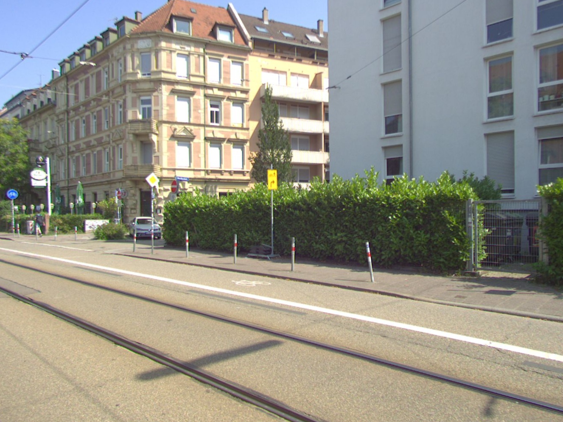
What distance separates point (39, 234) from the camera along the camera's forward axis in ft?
94.7

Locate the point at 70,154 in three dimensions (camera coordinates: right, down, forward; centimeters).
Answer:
(-2155, -561, 4356)

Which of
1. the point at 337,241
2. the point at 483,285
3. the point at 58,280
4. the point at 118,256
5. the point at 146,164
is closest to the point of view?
the point at 483,285

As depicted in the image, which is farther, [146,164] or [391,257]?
[146,164]

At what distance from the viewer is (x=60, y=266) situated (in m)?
14.0

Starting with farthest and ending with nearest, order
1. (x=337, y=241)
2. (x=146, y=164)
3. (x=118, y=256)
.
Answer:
(x=146, y=164) → (x=118, y=256) → (x=337, y=241)

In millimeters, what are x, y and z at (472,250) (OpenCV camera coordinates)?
(4485, 905, 9874)

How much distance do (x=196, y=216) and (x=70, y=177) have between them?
105ft

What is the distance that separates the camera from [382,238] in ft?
37.2

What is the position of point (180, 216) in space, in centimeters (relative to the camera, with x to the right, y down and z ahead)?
(-436, 21, 1826)

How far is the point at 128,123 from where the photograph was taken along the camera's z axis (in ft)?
112

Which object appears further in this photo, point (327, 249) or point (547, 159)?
point (547, 159)

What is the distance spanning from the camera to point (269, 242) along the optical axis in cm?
1437

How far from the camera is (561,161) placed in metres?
13.8

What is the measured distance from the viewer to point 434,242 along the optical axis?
10.5m

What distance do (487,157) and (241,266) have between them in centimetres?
963

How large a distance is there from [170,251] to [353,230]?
9.87m

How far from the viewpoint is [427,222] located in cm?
1071

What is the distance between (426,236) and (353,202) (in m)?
2.42

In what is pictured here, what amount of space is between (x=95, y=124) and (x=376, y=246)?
3510 centimetres

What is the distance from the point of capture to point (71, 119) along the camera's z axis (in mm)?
42707

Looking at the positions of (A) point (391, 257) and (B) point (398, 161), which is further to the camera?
(B) point (398, 161)

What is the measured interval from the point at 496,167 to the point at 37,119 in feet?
168
